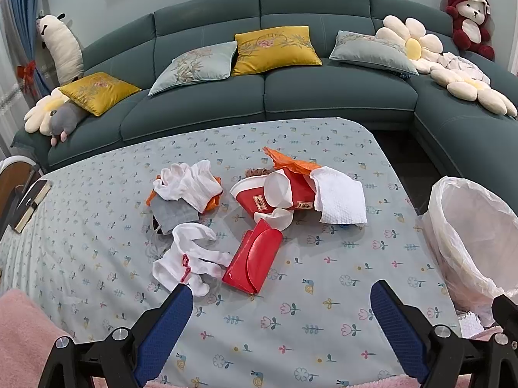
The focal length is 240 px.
Judging from the image, the red pouch at (250, 265) is about 91 mm long.
